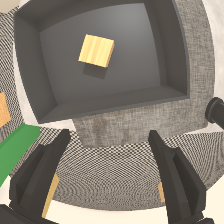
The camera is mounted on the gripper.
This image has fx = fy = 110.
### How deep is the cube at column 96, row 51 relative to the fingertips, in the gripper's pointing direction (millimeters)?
Roughly 80 mm ahead of the tips.

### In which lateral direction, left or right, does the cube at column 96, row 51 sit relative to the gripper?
Left, I think.

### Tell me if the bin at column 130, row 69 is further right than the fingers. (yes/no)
Yes

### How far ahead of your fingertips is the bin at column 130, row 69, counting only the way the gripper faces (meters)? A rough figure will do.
Estimated 0.13 m.

